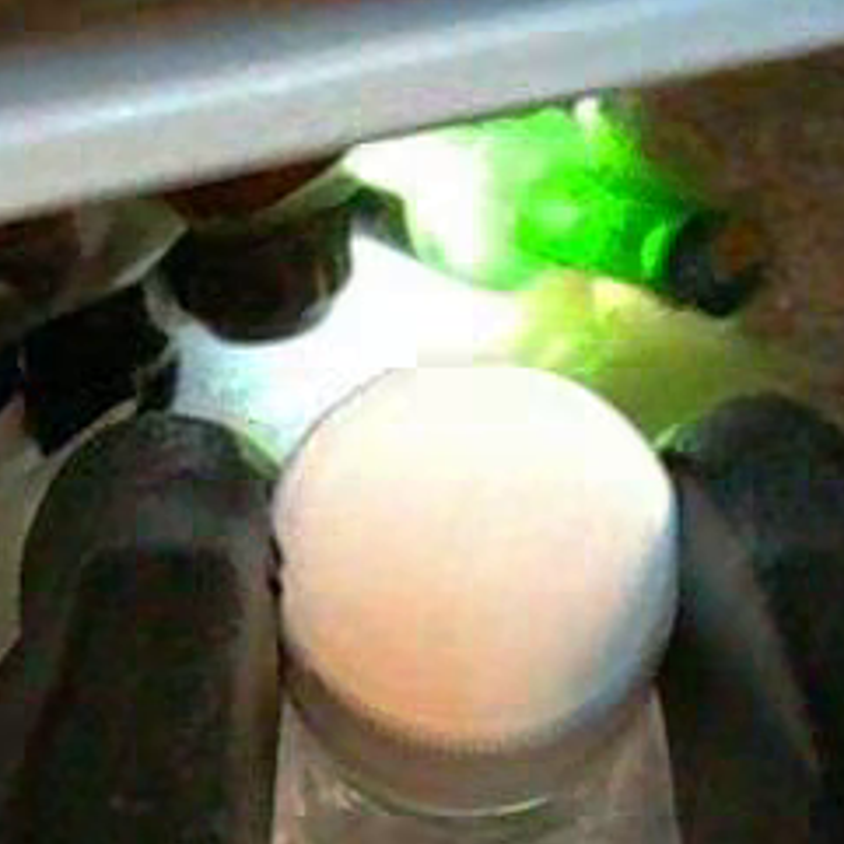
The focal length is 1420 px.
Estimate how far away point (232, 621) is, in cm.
7.7
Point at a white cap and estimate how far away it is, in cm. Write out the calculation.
Location: (474, 520)
Edge pixels: (474, 369), (474, 810)
Apparent size = 810 - 369 = 441 px
Actual size ≈ 2.9 cm
Distance = focal length * actual size / apparent size = 1420 * 2.9 / 441 = 9.3 cm
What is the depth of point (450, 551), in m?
0.089
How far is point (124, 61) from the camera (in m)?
0.102
